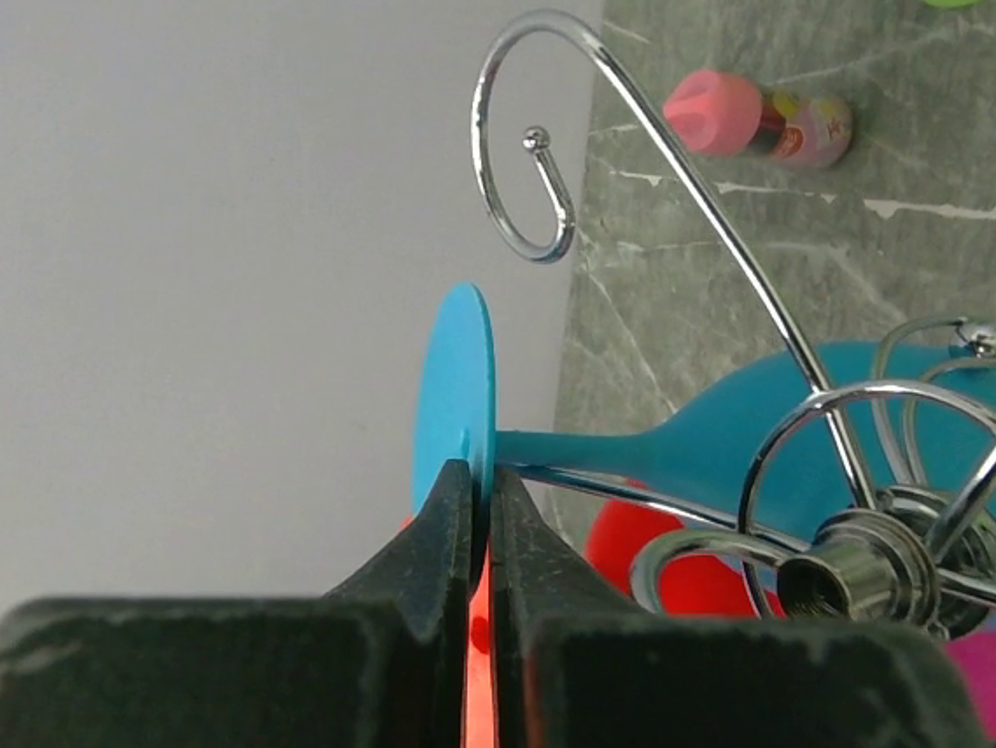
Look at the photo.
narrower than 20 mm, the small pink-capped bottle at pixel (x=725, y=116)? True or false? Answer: False
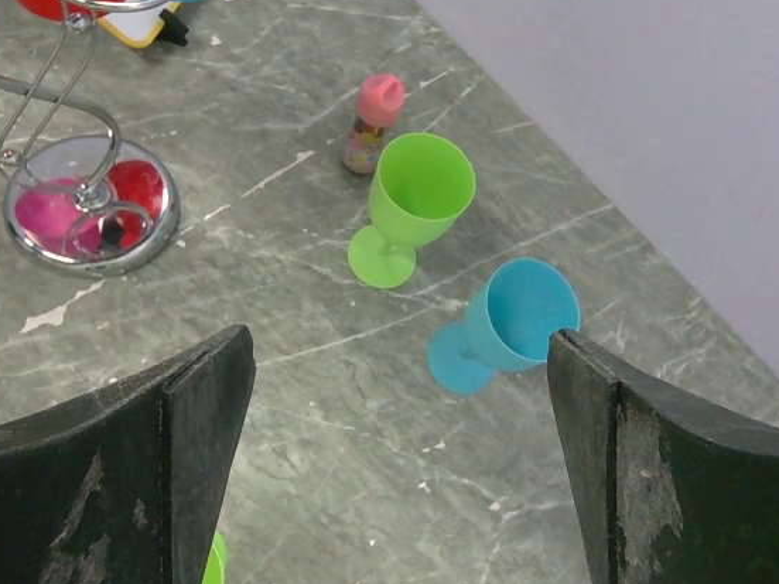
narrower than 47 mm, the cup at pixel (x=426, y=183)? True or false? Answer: False
